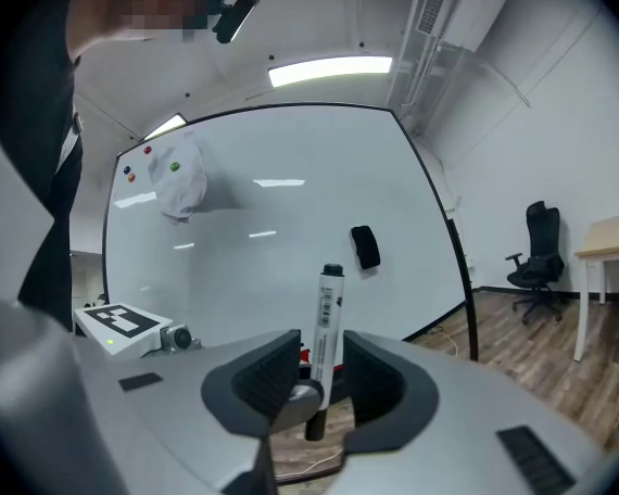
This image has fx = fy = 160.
Length of the straight line joining the eraser located at 366,245 and the marker located at 327,332?
33.1cm

Length of the straight line joining point 416,293 and point 376,280?
15.0cm

Length of the straight line joining point 459,294 and point 396,168?
52.2cm

Length of the straight line joining point 206,322 and point 245,217?
28.2cm

depth from camera for the marker located at 327,332
10.1cm

camera to point 416,293 distance pls
42.7cm

In terms of distance to the camera, which is greater: point 328,173 or the eraser located at 366,245?
point 328,173

